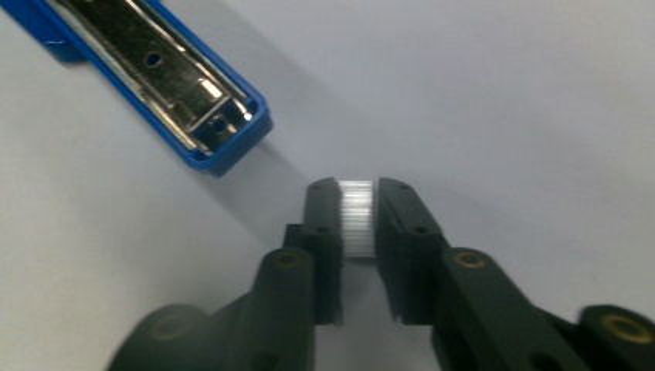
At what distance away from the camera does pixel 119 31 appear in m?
0.090

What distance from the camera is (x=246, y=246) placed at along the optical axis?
0.113 m

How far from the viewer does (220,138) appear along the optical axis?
0.269 feet

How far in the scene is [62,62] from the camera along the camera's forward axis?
0.128 metres

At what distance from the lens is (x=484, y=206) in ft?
0.368

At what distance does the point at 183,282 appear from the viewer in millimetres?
111

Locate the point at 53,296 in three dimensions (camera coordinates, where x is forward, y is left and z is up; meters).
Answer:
(0.112, 0.092, -0.037)

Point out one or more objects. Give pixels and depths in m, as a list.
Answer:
- blue stapler (166,85): 0.084 m

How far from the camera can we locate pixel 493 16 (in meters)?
0.125

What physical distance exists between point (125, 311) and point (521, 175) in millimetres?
141

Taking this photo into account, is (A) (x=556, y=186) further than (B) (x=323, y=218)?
Yes

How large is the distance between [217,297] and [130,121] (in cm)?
7.2

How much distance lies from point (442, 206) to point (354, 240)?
38 mm

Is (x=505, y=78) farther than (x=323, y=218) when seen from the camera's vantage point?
Yes

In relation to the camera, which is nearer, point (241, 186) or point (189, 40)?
point (189, 40)

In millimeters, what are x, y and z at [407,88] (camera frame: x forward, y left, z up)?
(121, -29, 35)

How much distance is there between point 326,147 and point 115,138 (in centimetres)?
7.8

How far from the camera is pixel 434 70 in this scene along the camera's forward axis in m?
0.122
